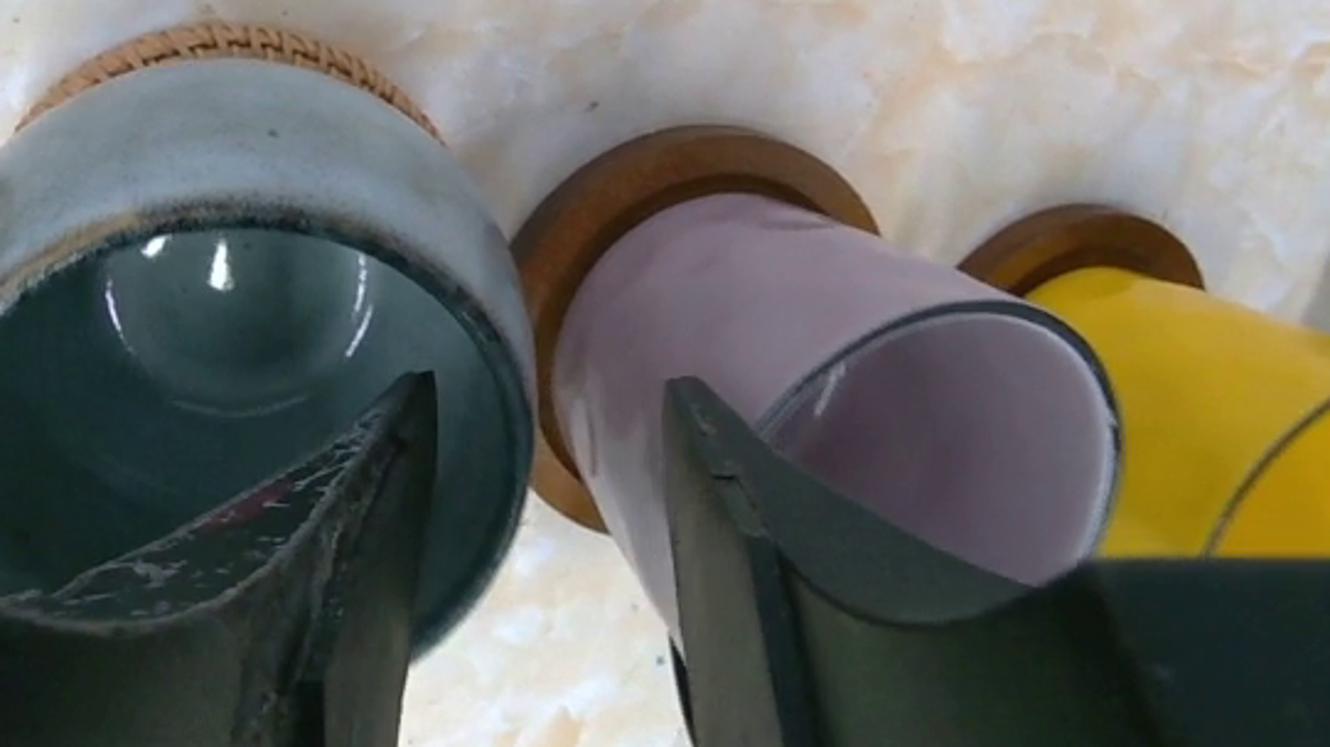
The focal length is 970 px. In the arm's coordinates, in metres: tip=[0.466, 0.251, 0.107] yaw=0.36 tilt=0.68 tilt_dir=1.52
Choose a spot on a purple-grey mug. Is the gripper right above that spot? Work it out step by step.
Purple-grey mug: at (773, 320)
Where the gripper would land: (447, 254)
Offset right in the picture ≈ 0.039 m
Offset up in the picture ≈ 0.006 m (measured parallel to the ground, though from here the point appears below the landing spot)
Picture right, in the arm's axes = (cos(yaw), sin(yaw)) = (cos(0.36), sin(0.36)) = (0.936, 0.352)
Picture up, in the arm's axes = (-sin(yaw), cos(yaw)) = (-0.352, 0.936)
Move = offset right · picture right + offset up · picture up = 0.039 · (0.936, 0.352) + 0.006 · (-0.352, 0.936) = (0.034, 0.019) m
New position = tip + move = (0.466, 0.251) + (0.034, 0.019) = (0.500, 0.270) m
Length of the move = √(0.034² + 0.019²) = 0.039 m
Lined up (within 0.02 m)? 0.039 ≥ 0.02, so no
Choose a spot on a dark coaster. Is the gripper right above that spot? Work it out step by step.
Dark coaster: at (601, 180)
Where the gripper would land: (447, 254)
Offset right in the picture ≈ 0.032 m
Offset up in the picture ≈ 0.018 m
Picture right, in the arm's axes = (cos(yaw), sin(yaw)) = (cos(0.36), sin(0.36)) = (0.936, 0.352)
Picture up, in the arm's axes = (-sin(yaw), cos(yaw)) = (-0.352, 0.936)
Move = offset right · picture right + offset up · picture up = 0.032 · (0.936, 0.352) + 0.018 · (-0.352, 0.936) = (0.024, 0.028) m
New position = tip + move = (0.466, 0.251) + (0.024, 0.028) = (0.490, 0.279) m
Length of the move = √(0.024² + 0.028²) = 0.037 m
Lined up (within 0.02 m)? 0.037 ≥ 0.02, so no
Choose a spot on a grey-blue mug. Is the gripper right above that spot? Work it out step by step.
Grey-blue mug: at (185, 219)
Where the gripper would land: (447, 254)
Offset right in the picture ≈ -0.049 m
Offset up in the picture ≈ 0.034 m
Picture right, in the arm's axes = (cos(yaw), sin(yaw)) = (cos(0.36), sin(0.36)) = (0.936, 0.352)
Picture up, in the arm's axes = (-sin(yaw), cos(yaw)) = (-0.352, 0.936)
Move = offset right · picture right + offset up · picture up = -0.049 · (0.936, 0.352) + 0.034 · (-0.352, 0.936) = (-0.058, 0.015) m
New position = tip + move = (0.466, 0.251) + (-0.058, 0.015) = (0.408, 0.266) m
Length of the move = √((-0.058)² + 0.015²) = 0.060 m
Lined up (within 0.02 m)? 0.060 ≥ 0.02, so no
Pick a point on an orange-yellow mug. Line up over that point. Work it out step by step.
Orange-yellow mug: at (1240, 394)
Where the gripper would land: (447, 254)
Offset right in the picture ≈ 0.155 m
Offset up in the picture ≈ -0.022 m
Picture right, in the arm's axes = (cos(yaw), sin(yaw)) = (cos(0.36), sin(0.36)) = (0.936, 0.352)
Picture up, in the arm's axes = (-sin(yaw), cos(yaw)) = (-0.352, 0.936)
Move = offset right · picture right + offset up · picture up = 0.155 · (0.936, 0.352) + (-0.022) · (-0.352, 0.936) = (0.153, 0.034) m
New position = tip + move = (0.466, 0.251) + (0.153, 0.034) = (0.619, 0.285) m
Length of the move = √(0.153² + 0.034²) = 0.157 m
Lined up already (within 0.02 m)? 0.157 ≥ 0.02, so no
